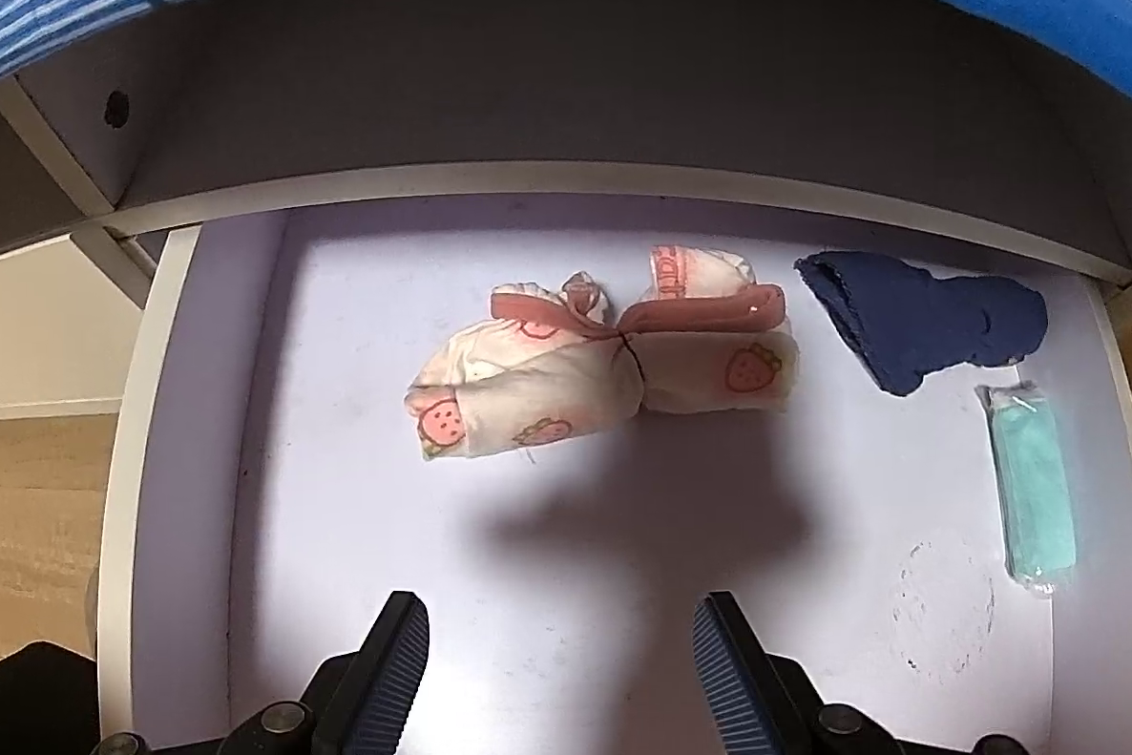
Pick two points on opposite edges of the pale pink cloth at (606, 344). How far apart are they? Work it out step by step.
Physical size ~ 14.8 cm
Endpoints: (417, 375), (784, 317)
Apparent size = sqrt((784 - 417)**2 + (375 - 317)**2) = 372 px
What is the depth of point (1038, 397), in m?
0.238
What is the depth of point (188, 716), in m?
0.169
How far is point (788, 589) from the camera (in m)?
0.227
